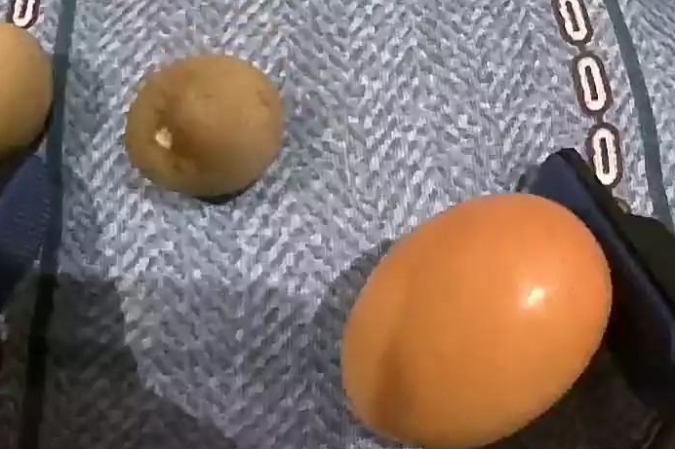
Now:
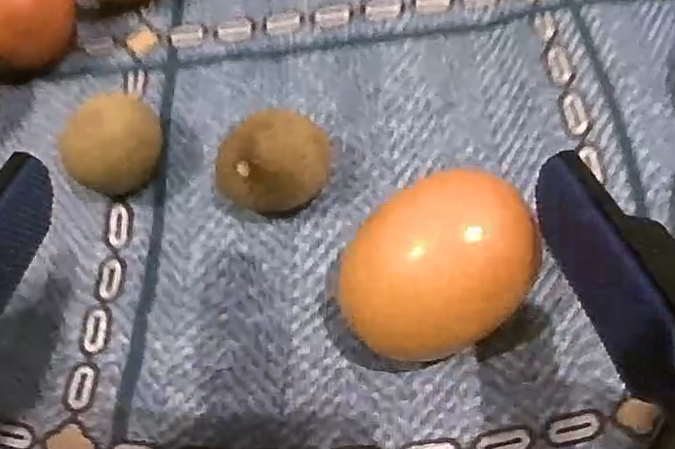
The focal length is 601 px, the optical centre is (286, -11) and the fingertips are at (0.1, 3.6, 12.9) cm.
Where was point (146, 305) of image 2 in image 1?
[43, 318]
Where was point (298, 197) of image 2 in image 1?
[240, 178]
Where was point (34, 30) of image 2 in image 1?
out of view
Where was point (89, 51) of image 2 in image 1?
out of view
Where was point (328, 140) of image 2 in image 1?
[278, 99]
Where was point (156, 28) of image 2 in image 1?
out of view
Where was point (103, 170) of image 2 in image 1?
out of view
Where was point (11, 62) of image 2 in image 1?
out of view
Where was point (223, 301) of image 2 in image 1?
[144, 319]
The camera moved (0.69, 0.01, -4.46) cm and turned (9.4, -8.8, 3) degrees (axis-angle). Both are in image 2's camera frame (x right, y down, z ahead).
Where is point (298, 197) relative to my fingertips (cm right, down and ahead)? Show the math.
Same point in image 1: (240, 178)
Lens distortion: small
Without the rotation = (240, 178) rotated by (-9.4, 8.8, -3) degrees = (346, 294)
Shift in y = 294 - 197 = 97 px
Pixels from centre = 294 - (-11) = 305 px
Depth = (focal length · move down - pixels from centre · move ahead) / shift = (601 · 0.01 - 305 · (-4.46)) / 97 = (6.01 - (-1360.3)) / 97 = 1366.31 / 97 = 14.1 cm
Right of the camera ≈ 0.3 cm
Down from the camera ≈ 5.1 cm
Offset = (right, down, depth) - fingertips = (0.3, 5.1, 14.1) - (0.1, 3.6, 12.9) = (0.2, 1.5, 1.2) cm
Is that point where the fingertips would close? maybe
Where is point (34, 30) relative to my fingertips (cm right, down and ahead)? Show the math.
Same point in image 1: out of view, so can't triangulate
Depth by eye ≈ 17.9 cm
Right of the camera ≈ -8.0 cm
Down from the camera ≈ 1.3 cm
Offset = (right, down, depth) - fingertips = (-8.0, 1.3, 17.9) - (0.1, 3.6, 12.9) = (-8.1, -2.3, 5.0) cm
Is that point where the fingertips would close? no
